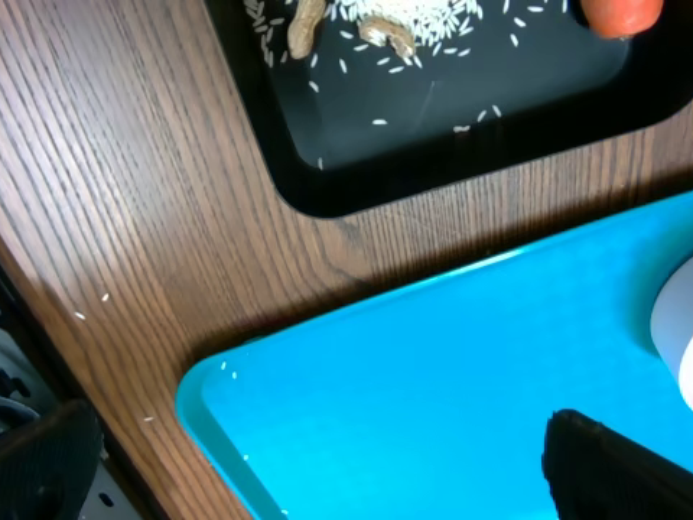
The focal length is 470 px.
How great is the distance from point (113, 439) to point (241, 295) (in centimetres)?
16.1

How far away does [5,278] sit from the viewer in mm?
258

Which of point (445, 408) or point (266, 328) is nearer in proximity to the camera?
point (266, 328)

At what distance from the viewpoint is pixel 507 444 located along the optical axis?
0.354 meters

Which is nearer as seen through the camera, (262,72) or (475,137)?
(262,72)

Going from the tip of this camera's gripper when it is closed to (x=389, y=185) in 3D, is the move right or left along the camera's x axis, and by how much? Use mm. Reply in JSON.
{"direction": "right", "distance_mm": 26}

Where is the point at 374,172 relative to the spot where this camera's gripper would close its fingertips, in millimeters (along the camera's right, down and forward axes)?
(20, -79, 146)

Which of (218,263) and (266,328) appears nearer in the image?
(218,263)

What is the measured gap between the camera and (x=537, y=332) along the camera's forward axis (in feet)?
1.004

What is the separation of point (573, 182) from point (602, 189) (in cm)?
1.8

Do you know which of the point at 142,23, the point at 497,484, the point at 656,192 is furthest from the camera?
the point at 497,484

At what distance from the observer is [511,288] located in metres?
0.288

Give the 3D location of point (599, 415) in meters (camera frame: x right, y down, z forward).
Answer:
(0.183, 0.112, 0.346)

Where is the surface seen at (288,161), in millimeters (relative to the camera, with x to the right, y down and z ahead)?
(-29, -49, 232)

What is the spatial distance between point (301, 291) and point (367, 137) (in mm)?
99

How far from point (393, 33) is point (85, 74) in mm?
145

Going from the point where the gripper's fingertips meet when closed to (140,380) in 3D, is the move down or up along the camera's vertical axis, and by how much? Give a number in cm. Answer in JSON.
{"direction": "down", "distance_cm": 4.7}

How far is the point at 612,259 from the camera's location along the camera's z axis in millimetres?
284

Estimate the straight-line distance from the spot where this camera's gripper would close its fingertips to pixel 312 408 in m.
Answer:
0.240

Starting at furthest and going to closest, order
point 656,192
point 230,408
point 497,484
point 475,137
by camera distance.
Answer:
point 497,484
point 230,408
point 656,192
point 475,137

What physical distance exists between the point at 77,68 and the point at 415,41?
0.521 ft

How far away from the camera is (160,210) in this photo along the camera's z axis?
25.1 cm

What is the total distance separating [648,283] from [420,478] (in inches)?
8.45

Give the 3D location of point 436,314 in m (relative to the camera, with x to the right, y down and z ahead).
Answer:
(0.056, 0.034, 0.294)

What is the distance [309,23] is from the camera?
204mm

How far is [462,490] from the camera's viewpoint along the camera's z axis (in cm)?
37.8

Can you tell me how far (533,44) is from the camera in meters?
0.222
